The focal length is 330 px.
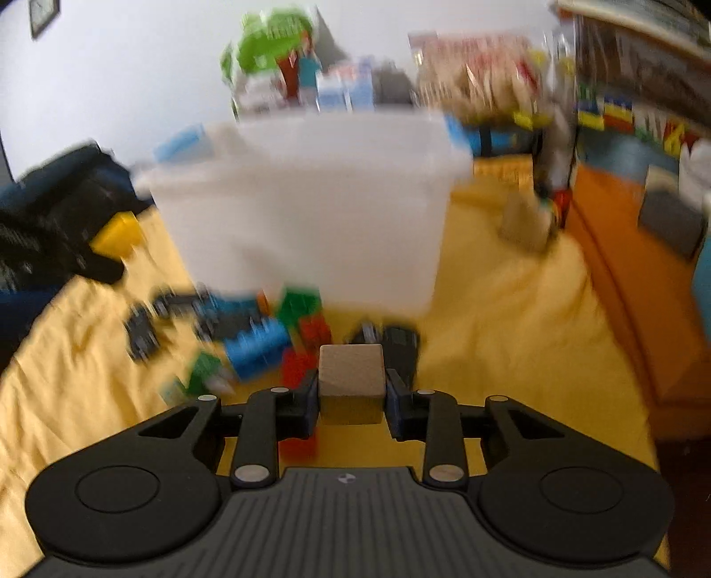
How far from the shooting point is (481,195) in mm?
410

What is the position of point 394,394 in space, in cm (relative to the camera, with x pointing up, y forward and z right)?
(-3.1, 10.5, 1.4)

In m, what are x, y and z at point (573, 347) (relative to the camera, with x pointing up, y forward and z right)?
(-0.037, 0.215, 0.172)

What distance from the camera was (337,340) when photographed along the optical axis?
0.866 feet

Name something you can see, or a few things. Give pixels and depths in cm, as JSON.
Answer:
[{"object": "tan wooden cube", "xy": [351, 378], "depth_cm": 11.8}, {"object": "yellow cloth", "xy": [511, 333], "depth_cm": 23.9}, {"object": "yellow brick", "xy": [118, 233], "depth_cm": 18.0}, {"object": "container", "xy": [301, 214], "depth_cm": 23.1}]

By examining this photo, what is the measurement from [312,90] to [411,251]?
50.0 cm

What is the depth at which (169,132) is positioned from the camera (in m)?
0.814

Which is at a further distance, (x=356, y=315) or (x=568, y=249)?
(x=568, y=249)

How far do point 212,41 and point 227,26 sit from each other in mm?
60

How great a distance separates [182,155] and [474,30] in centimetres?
59.7

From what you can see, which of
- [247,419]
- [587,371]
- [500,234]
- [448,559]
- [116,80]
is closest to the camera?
[448,559]

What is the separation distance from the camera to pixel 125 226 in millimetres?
186

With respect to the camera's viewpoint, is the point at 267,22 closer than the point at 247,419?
No

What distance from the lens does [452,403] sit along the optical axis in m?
0.089

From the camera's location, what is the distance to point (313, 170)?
0.192 meters

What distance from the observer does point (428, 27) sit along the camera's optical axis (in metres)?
0.490

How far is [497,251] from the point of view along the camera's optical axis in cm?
34.7

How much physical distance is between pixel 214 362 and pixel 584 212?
16.57 inches
